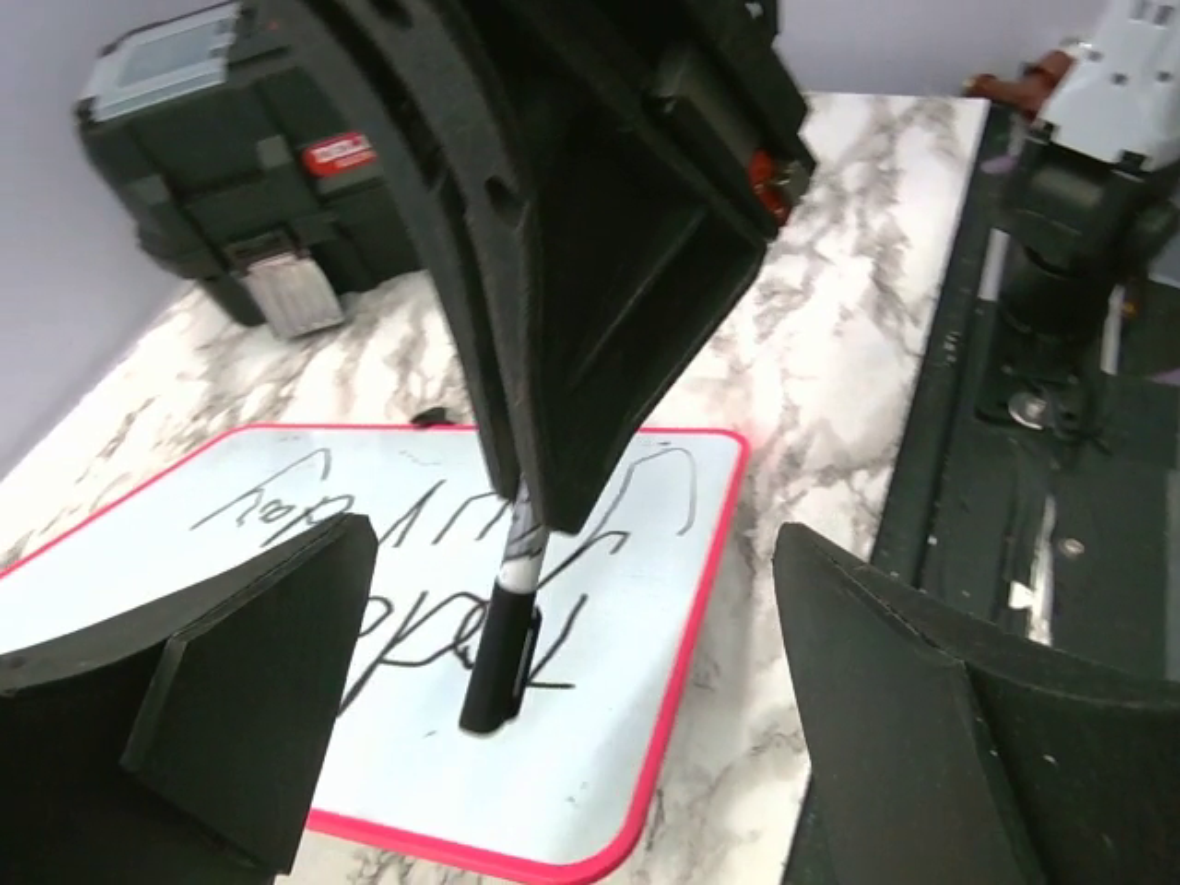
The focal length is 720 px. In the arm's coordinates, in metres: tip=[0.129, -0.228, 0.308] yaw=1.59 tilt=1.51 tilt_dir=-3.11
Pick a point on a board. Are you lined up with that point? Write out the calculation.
Board: at (542, 801)
Where the gripper would land, going straight down: (657, 727)
Offset right in the image ≈ -0.038 m
Offset up in the image ≈ -0.025 m
Image right, in the arm's axes = (cos(yaw), sin(yaw)) = (cos(1.59), sin(1.59)) = (-0.019, 1.000)
Image up, in the arm's axes = (-sin(yaw), cos(yaw)) = (-1.000, -0.019)
Move = offset right × image right + offset up × image up = -0.038 × (-0.019, 1.000) + (-0.025) × (-1.000, -0.019) = (0.026, -0.038) m
Target = tip + move = (0.129, -0.228) + (0.026, -0.038) = (0.155, -0.266) m
Distance to move = √(0.026² + (-0.038)²) = 0.046 m
Lined up (within 0.02 m)? 0.046 ≥ 0.02, so no
